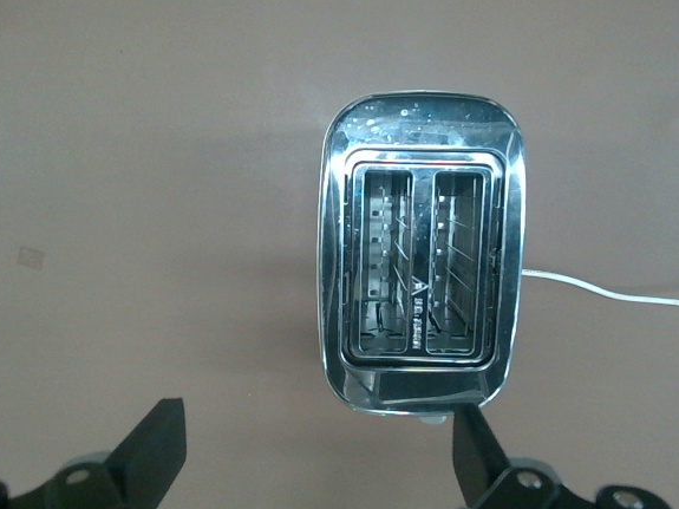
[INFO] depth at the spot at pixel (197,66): 0.506 metres
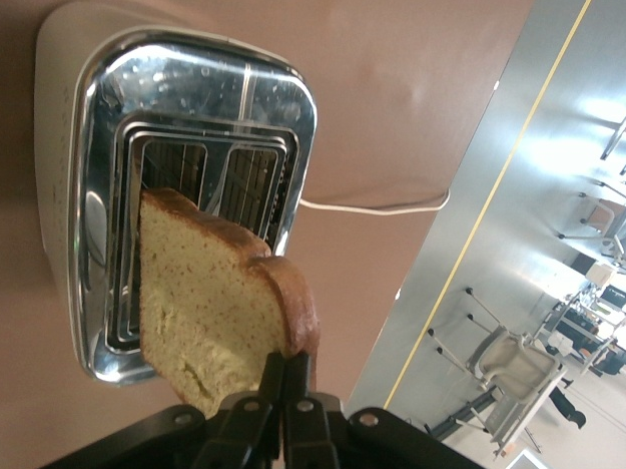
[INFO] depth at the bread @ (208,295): 0.188 metres
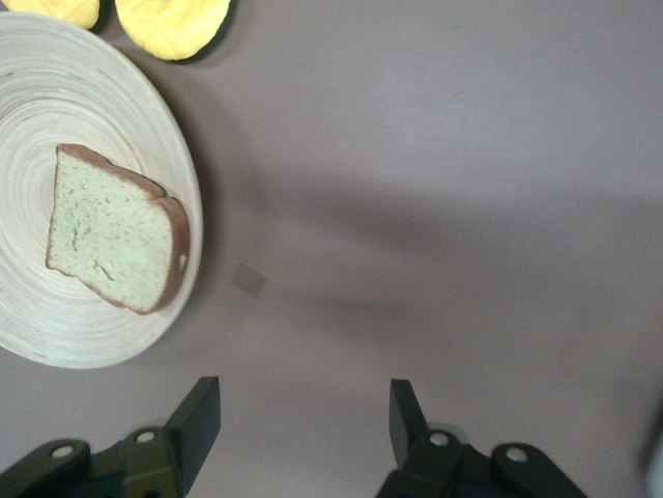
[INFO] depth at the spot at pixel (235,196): 0.347 metres
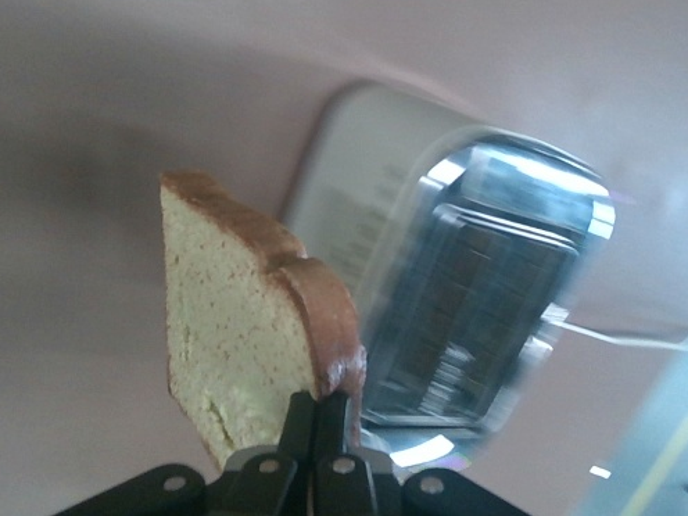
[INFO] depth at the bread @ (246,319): 0.180 metres
